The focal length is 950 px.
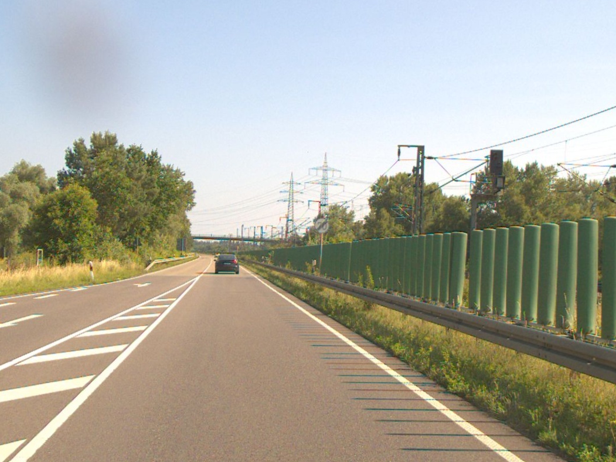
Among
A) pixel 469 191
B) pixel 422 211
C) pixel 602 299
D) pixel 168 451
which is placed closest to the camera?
pixel 168 451

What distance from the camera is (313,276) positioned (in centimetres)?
3900

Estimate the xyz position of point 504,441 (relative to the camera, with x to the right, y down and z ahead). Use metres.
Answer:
(1.61, 1.65, 7.89)

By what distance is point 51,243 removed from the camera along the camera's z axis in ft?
191

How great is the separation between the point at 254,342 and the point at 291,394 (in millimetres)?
5913

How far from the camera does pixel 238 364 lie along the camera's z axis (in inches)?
510

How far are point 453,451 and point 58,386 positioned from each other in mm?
4970

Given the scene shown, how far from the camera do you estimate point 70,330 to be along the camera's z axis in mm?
18082

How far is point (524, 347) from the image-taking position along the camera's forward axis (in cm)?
1154

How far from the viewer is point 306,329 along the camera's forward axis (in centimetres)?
1916

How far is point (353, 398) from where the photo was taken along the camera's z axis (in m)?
10.1

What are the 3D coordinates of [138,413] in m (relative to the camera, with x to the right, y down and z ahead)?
(-1.61, 1.65, 8.88)

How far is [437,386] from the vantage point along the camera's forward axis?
11.0 meters

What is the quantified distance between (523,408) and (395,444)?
1984 millimetres

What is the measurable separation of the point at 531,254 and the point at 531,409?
392 centimetres

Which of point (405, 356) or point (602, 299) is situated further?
point (405, 356)

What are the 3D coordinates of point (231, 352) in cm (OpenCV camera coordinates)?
(-118, 178, 1445)

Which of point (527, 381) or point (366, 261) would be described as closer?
point (527, 381)

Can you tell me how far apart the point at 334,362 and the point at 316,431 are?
17.0 ft

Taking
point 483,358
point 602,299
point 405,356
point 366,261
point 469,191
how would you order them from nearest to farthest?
point 602,299
point 483,358
point 405,356
point 366,261
point 469,191

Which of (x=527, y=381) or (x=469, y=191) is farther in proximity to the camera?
(x=469, y=191)

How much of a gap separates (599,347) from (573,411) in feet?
2.38

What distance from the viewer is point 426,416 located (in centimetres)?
917
